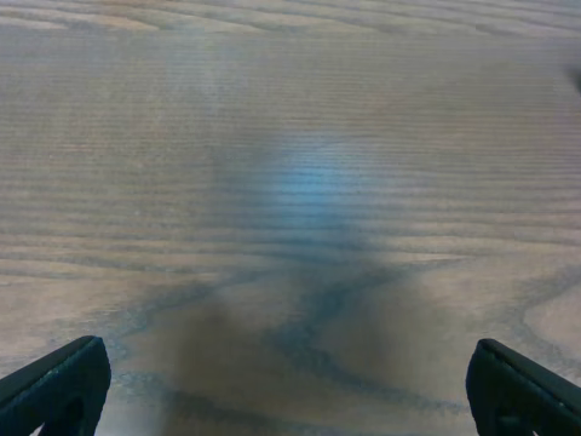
Please compute the straight-line distance between the point at (300,122) and the point at (27,322). (Unit: cm) Just the number.
18.1
Tell me which of the point at (194,233) and the point at (502,69) is more distant from the lens.
point at (502,69)
Find the distance between the point at (44,241) and the point at (194,233). (Unit: cm) Just the number.
7.5
Identify the one closer to the camera: the point at (74,101) or the point at (44,241).
point at (44,241)
